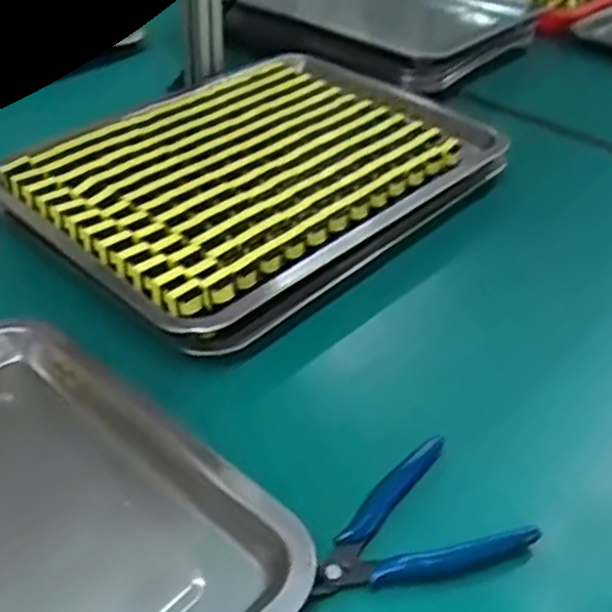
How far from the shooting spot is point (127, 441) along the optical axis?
421mm

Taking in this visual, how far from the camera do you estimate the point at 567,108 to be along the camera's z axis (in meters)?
1.07

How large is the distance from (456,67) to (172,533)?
1.969 ft

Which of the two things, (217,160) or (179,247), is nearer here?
(179,247)

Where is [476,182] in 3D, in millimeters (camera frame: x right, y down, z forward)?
(158, -114, 666)

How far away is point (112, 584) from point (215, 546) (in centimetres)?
6.2

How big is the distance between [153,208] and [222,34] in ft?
0.95

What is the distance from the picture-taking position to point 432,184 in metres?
0.62

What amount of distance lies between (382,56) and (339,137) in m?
0.20

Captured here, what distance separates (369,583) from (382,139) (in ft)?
1.33

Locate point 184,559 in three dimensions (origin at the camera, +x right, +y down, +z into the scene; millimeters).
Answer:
(-65, 135, 378)

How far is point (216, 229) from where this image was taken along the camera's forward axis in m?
0.53

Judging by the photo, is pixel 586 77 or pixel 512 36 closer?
pixel 512 36

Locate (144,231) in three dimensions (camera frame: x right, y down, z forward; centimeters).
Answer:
(-11.9, -5.5, 52.2)

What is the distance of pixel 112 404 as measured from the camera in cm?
42.9

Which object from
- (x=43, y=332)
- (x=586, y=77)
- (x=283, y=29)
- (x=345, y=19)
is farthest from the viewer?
(x=345, y=19)

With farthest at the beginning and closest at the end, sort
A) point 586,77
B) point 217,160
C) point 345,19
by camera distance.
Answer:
1. point 345,19
2. point 586,77
3. point 217,160

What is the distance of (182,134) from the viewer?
0.64m

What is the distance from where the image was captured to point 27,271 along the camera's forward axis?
0.63 m

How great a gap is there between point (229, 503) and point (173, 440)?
51 millimetres

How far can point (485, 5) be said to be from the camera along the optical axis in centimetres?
93.1

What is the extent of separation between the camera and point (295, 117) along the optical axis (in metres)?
0.67

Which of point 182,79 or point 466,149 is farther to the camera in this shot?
point 182,79
